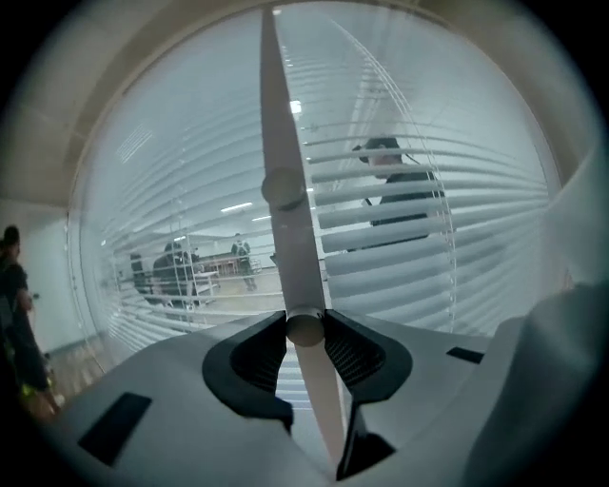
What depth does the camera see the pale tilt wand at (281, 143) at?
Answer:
Close to 11.6 centimetres.
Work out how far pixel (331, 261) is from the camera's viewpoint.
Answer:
It's 12.8 centimetres away.
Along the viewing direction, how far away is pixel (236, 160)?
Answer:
The depth is 13.5 centimetres.
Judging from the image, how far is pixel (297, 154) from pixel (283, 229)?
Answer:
Roughly 6.9 centimetres.
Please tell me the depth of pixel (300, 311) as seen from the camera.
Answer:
Approximately 10.1 centimetres.
